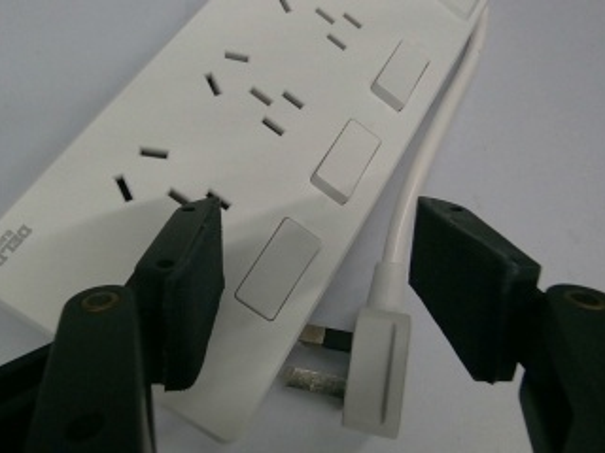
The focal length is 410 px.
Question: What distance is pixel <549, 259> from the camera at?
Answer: 18.7 cm.

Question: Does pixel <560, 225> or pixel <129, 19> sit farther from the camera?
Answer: Pixel <560, 225>.

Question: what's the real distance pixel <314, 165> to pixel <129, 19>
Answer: 9.3 cm.

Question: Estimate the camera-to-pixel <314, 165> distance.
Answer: 13.4 cm.

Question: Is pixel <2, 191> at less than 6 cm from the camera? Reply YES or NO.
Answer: NO.

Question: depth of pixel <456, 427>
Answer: 15.5 cm.

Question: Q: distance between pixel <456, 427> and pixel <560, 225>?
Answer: 10.6 cm.

